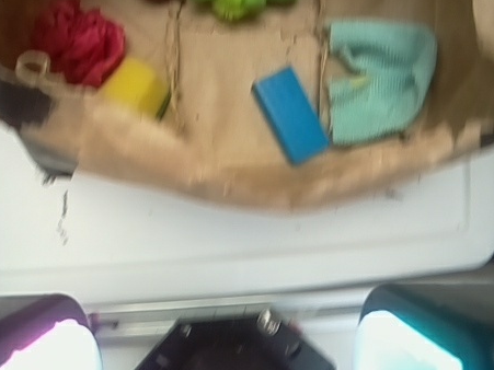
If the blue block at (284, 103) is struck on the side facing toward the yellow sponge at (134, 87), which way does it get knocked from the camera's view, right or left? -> Right.
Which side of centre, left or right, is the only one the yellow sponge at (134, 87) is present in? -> Left.
